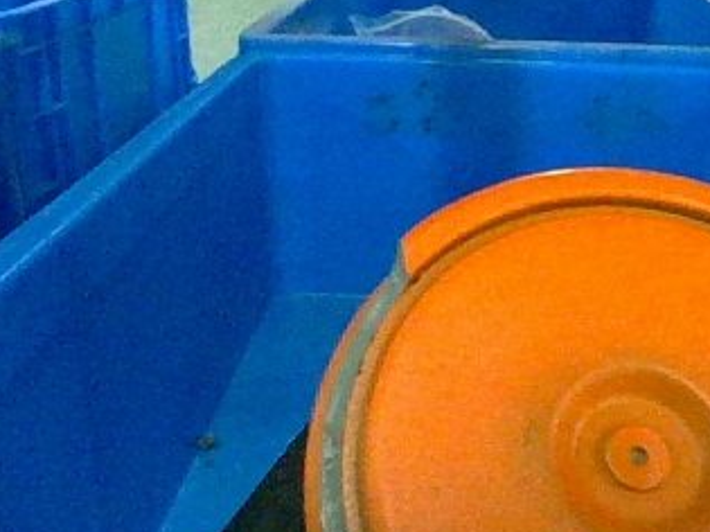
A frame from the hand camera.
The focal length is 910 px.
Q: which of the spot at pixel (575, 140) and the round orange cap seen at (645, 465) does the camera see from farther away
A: the spot at pixel (575, 140)
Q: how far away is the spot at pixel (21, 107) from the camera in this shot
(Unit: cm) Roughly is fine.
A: Estimated at 63 centimetres.
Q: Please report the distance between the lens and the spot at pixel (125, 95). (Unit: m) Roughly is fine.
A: About 0.83 metres.
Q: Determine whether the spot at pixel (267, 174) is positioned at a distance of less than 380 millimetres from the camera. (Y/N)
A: N
